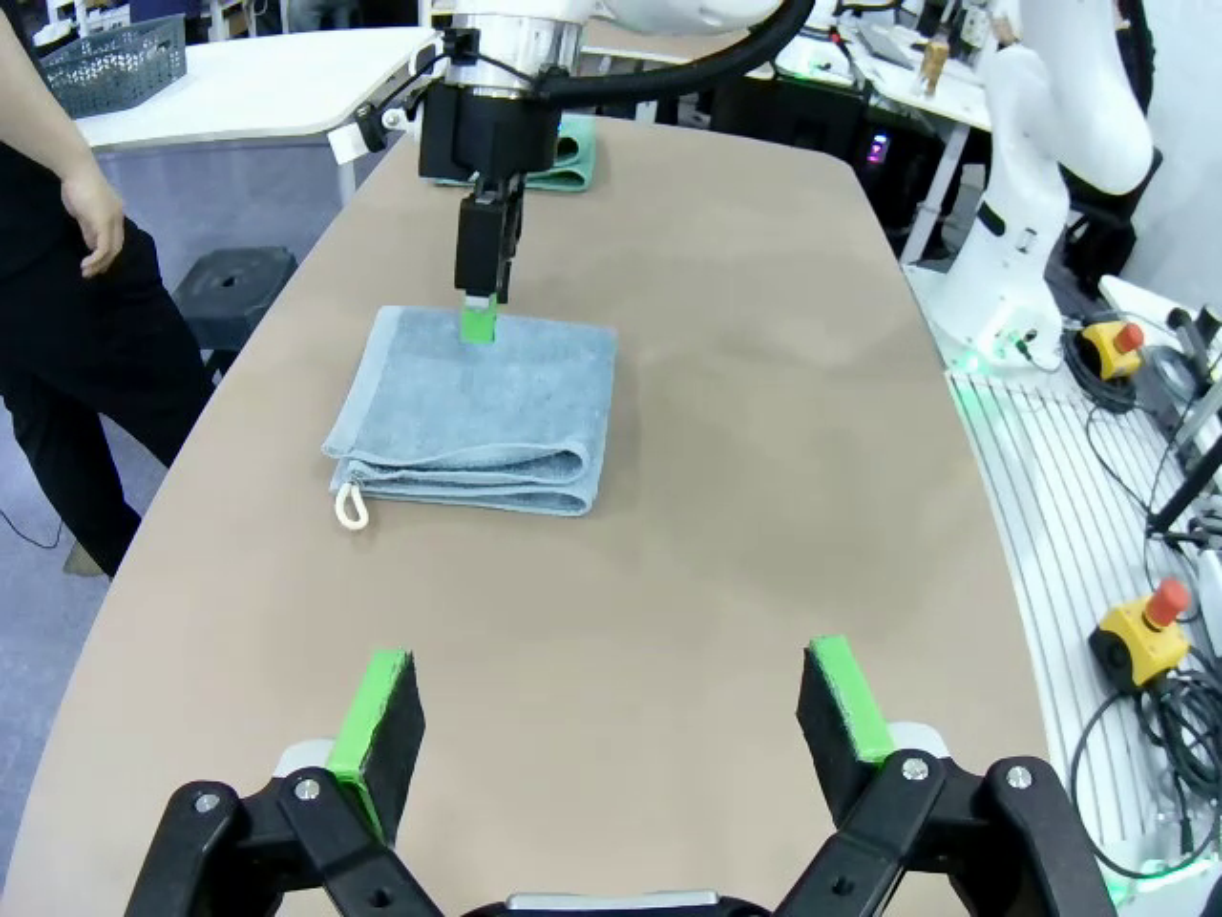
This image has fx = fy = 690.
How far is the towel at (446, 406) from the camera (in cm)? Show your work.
Physical size ≈ 18.6 cm
Opposite edges: (347, 397), (606, 421)
Size in pixels = √((606 − 347)² + (421 − 397)²) = 260 px
Distance from the camera = focal length × physical size / size in pixels = 690 × 18.6 / 260 = 49.4 cm
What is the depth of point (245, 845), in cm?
8.0
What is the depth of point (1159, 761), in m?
0.477
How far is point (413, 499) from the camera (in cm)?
43.1
